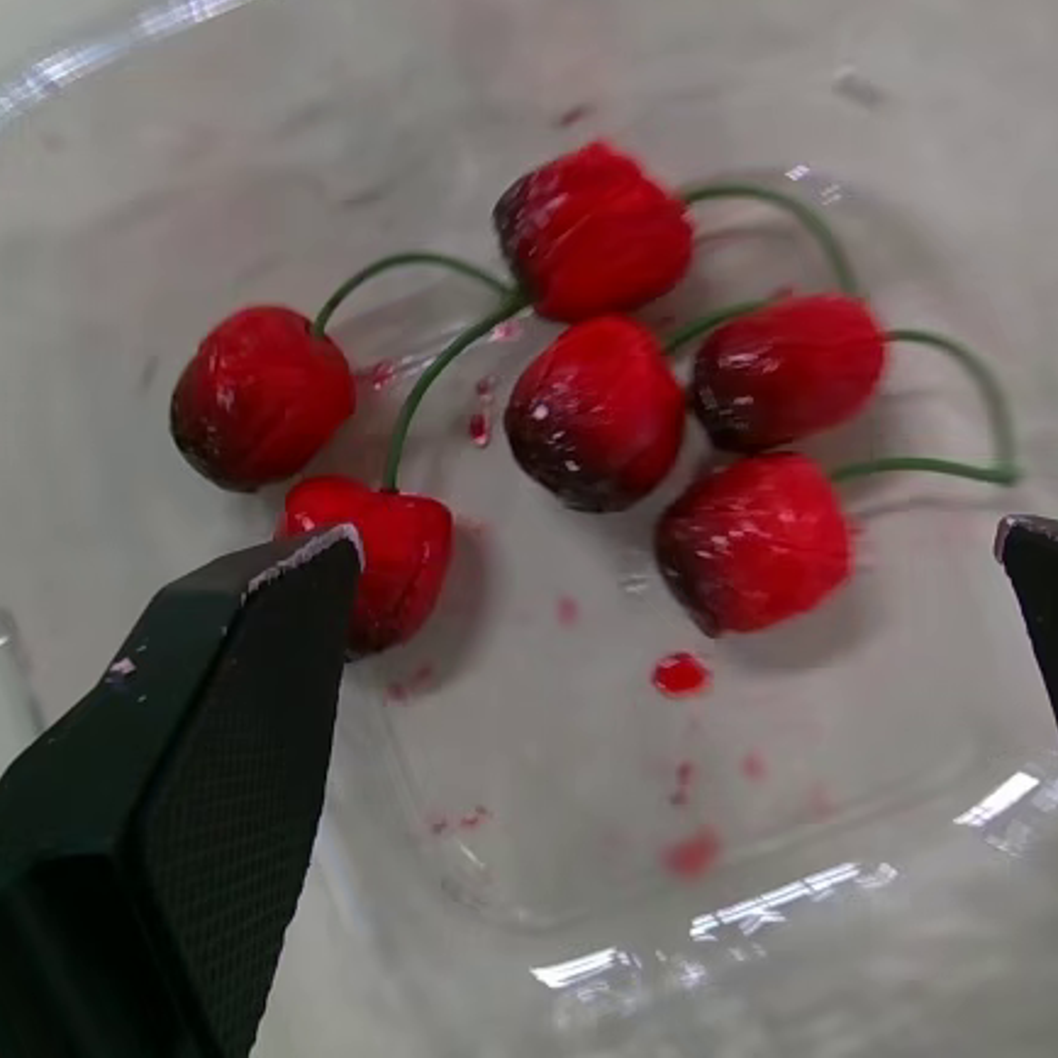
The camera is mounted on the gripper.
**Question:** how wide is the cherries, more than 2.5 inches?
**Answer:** No.

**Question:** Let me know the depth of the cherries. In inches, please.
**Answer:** 5.7 inches.

